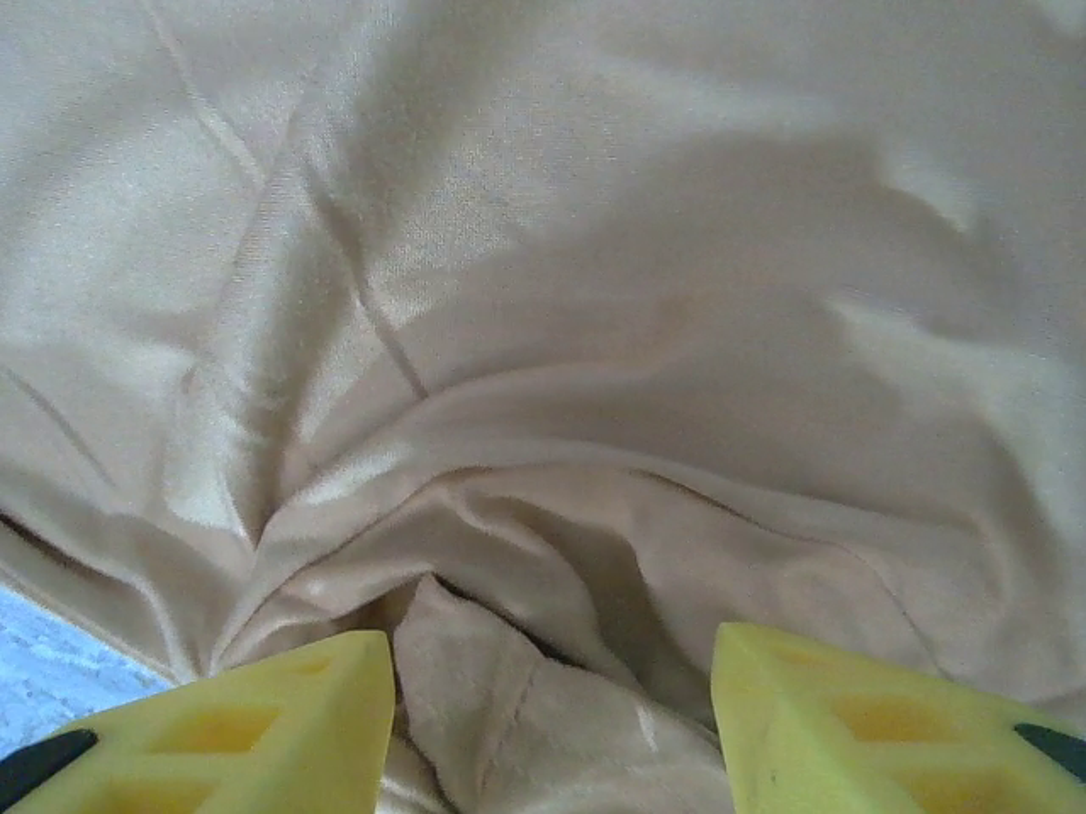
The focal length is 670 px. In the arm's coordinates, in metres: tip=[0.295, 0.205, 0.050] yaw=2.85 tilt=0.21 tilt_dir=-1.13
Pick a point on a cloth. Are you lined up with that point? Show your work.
Cloth: pixel (540, 340)
Where the gripper would land: (575, 552)
Gap right in the picture ≈ -0.005 m
Gap up in the picture ≈ 0.040 m
Picture right, in the arm's axes = (cos(yaw), sin(yaw)) = (cos(2.85), sin(2.85)) = (-0.958, 0.287)
Picture up, in the arm's axes = (-sin(yaw), cos(yaw)) = (-0.287, -0.958)
Move = gap right × picture right + gap up × picture up = -0.005 × (-0.958, 0.287) + 0.040 × (-0.287, -0.958) = (-0.007, -0.040) m
New position = tip + move = (0.295, 0.205) + (-0.007, -0.040) = (0.288, 0.165) m
Distance to move = √((-0.007)² + (-0.040)²) = 0.041 m
Lined up (within 0.02 m)? 0.041 ≥ 0.02, so no
